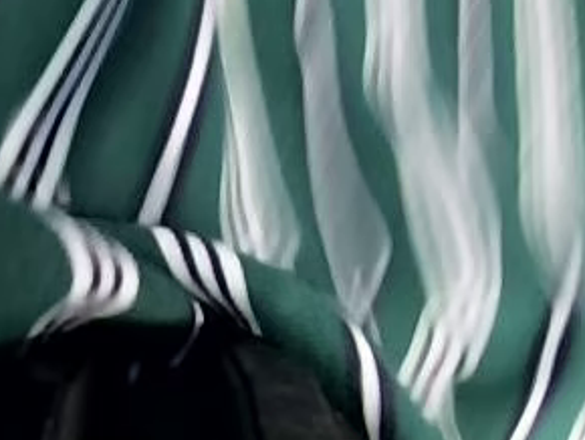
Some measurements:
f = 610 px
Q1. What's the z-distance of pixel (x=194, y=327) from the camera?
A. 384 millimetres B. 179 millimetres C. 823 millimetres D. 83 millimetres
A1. D

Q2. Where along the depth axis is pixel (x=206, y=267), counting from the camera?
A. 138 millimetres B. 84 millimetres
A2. B

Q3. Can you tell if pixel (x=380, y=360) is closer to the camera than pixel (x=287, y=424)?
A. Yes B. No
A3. B

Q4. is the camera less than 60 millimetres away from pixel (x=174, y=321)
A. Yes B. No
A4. B

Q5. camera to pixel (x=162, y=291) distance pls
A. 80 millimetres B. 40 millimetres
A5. A

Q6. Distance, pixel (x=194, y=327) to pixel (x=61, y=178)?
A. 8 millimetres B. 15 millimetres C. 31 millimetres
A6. C

